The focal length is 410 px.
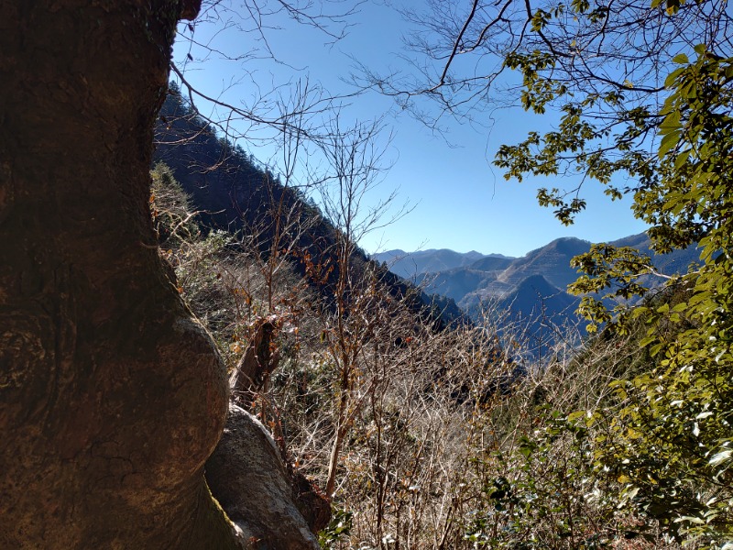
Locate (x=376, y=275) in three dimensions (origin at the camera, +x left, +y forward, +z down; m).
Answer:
(-0.10, 4.45, 0.00)

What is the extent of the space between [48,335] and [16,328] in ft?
0.26

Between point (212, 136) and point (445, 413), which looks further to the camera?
point (445, 413)

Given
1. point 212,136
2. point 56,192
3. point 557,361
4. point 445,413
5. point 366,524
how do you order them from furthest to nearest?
point 557,361
point 445,413
point 366,524
point 212,136
point 56,192

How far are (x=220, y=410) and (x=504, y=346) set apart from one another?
16.4 feet

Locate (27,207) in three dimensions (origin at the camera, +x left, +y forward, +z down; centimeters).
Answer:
(97, 118, -19)

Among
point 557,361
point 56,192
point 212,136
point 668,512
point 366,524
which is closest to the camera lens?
point 56,192

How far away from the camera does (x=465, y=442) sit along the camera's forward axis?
421cm

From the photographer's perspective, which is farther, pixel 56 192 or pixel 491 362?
pixel 491 362

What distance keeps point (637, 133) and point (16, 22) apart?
4.45 m

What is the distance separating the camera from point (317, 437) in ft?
16.6

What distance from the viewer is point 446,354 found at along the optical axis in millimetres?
5363

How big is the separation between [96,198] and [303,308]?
11.4ft

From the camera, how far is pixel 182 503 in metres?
1.45

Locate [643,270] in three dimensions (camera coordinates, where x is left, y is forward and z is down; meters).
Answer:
(-2.68, 3.99, -0.04)

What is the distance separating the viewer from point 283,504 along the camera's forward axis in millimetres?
2207

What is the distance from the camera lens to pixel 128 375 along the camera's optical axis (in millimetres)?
1263

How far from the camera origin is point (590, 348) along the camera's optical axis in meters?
6.56

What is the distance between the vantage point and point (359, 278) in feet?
15.8

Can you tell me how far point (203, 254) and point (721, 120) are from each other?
5.03m

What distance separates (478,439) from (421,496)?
3.33ft

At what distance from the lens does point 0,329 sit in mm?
1046

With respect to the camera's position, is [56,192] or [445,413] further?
[445,413]
